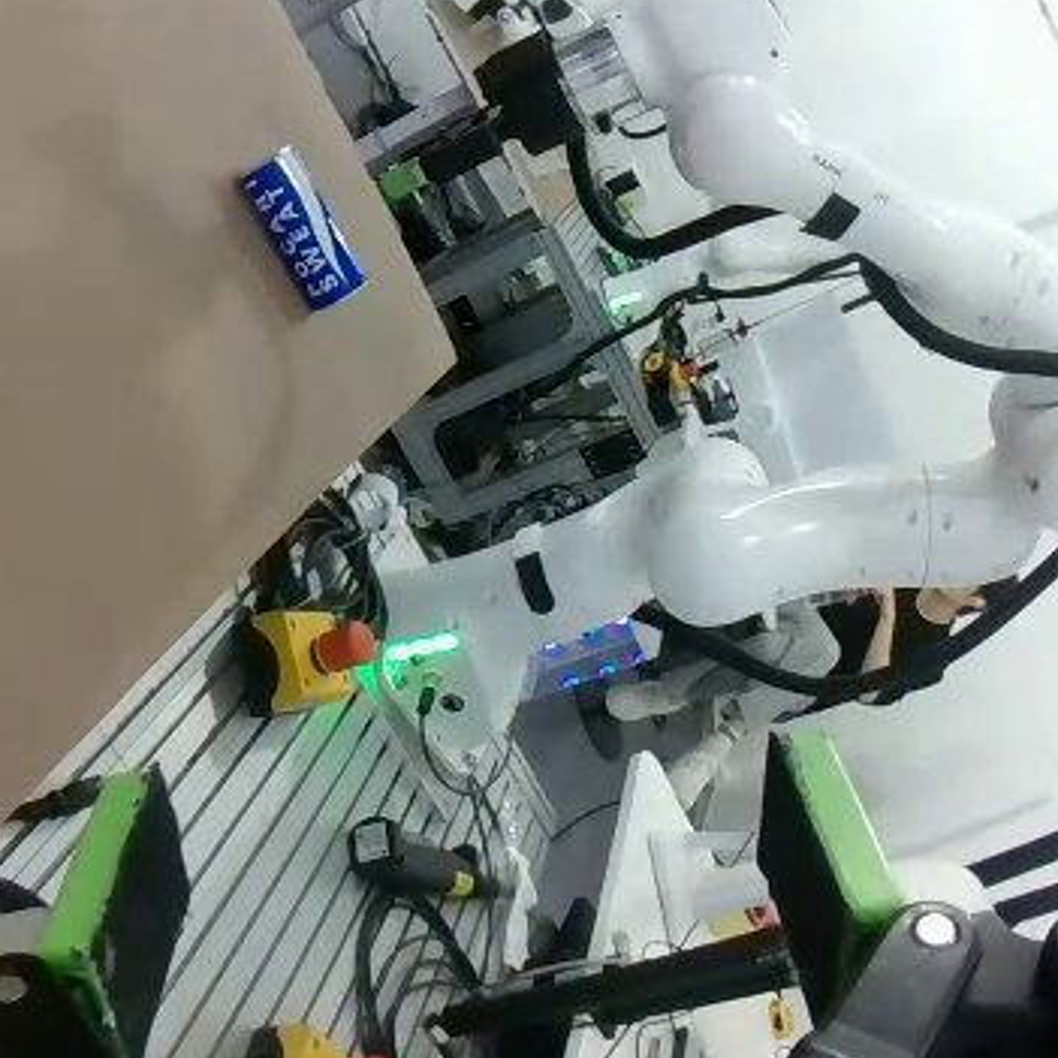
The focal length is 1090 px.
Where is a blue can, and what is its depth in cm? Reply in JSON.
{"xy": [299, 227], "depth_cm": 87.0}
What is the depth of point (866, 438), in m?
2.609
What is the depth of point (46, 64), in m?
0.684
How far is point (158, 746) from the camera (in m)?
0.758
